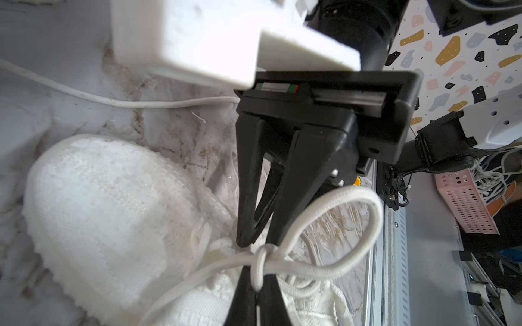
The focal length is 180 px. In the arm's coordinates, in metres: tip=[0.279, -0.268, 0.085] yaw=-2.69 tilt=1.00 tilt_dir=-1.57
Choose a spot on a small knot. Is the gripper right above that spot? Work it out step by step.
Small knot: at (267, 248)
Spot straight below the gripper: (257, 273)
Offset right in the picture ≈ -0.007 m, after correcting for the viewing angle (in raw pixels, the point is right of the landing spot)
Offset up in the picture ≈ 0.010 m
Picture right, in the arm's axes = (cos(yaw), sin(yaw)) = (cos(-2.69), sin(-2.69)) = (-0.900, -0.436)
Picture up, in the arm's axes = (-sin(yaw), cos(yaw)) = (0.436, -0.900)
Move = offset right · picture right + offset up · picture up = -0.007 · (-0.900, -0.436) + 0.010 · (0.436, -0.900) = (0.011, -0.006) m
Target = tip + move = (0.279, -0.268) + (0.011, -0.006) = (0.290, -0.274) m
Length of the move = √(0.011² + (-0.006)²) = 0.013 m
Lined up (within 0.02 m)? 0.013 < 0.02, so yes
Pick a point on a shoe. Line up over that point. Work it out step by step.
Shoe: at (127, 223)
Spot straight below the gripper: (257, 273)
Offset right in the picture ≈ -0.061 m
Offset up in the picture ≈ 0.023 m
Picture right, in the arm's axes = (cos(yaw), sin(yaw)) = (cos(-2.69), sin(-2.69)) = (-0.900, -0.436)
Picture up, in the arm's axes = (-sin(yaw), cos(yaw)) = (0.436, -0.900)
Move = offset right · picture right + offset up · picture up = -0.061 · (-0.900, -0.436) + 0.023 · (0.436, -0.900) = (0.065, 0.006) m
Target = tip + move = (0.279, -0.268) + (0.065, 0.006) = (0.344, -0.262) m
Length of the move = √(0.065² + 0.006²) = 0.065 m
Lined up already (within 0.02 m)? 0.065 ≥ 0.02, so no
